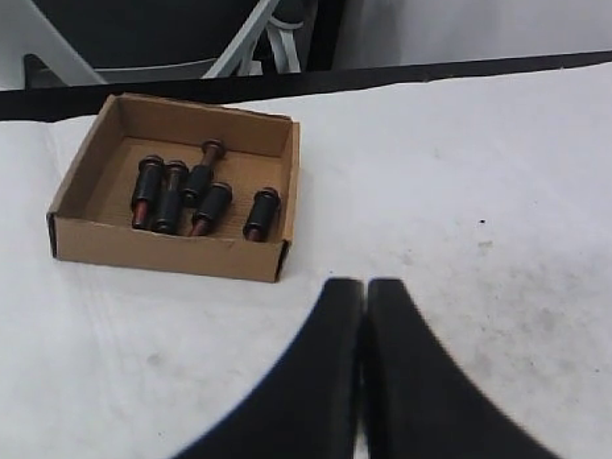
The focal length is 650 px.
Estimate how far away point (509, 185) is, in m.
0.606
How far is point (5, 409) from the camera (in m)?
0.343
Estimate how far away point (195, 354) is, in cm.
39.2
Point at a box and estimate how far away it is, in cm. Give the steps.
Location: (91, 174)
Edge pixels: (67, 173), (296, 199)
Span in the image = sqrt((296 - 67)**2 + (199 - 173)**2) = 230 px
Real span ~ 15.4 cm
Distance from the camera = focal length * real span / span in the image = 650 * 15.4 / 230 = 43.5 cm
